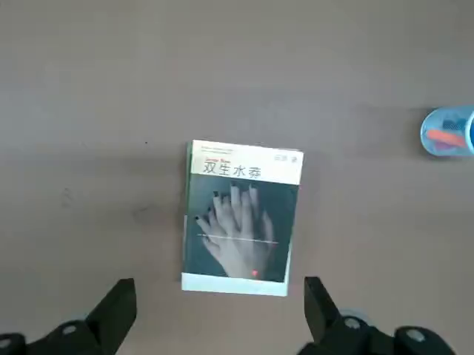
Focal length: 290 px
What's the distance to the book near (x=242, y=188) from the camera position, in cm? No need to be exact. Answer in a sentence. It's 44 cm away.
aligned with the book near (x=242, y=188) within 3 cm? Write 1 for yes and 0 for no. 1
